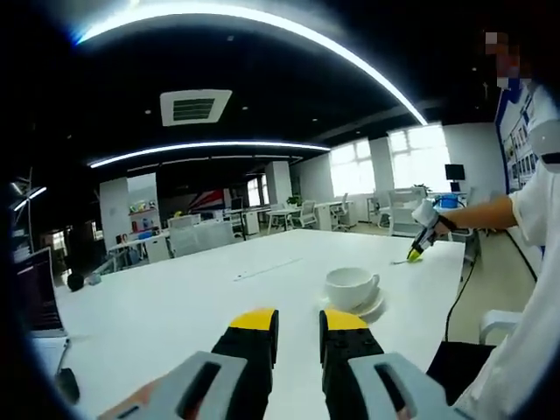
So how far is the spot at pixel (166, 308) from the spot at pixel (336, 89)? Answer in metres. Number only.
3.247
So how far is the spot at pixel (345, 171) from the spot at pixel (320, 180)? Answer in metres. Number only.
1.007
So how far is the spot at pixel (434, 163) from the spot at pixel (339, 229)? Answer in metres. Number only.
3.073
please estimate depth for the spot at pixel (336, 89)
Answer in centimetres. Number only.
229.2
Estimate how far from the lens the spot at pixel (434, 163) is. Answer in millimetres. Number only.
3216
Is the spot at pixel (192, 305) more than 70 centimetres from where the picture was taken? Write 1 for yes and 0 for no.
0
